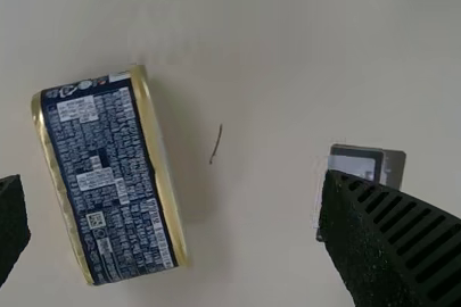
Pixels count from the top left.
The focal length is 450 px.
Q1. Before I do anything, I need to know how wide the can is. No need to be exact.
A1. The can is approximately 5 cm in width.

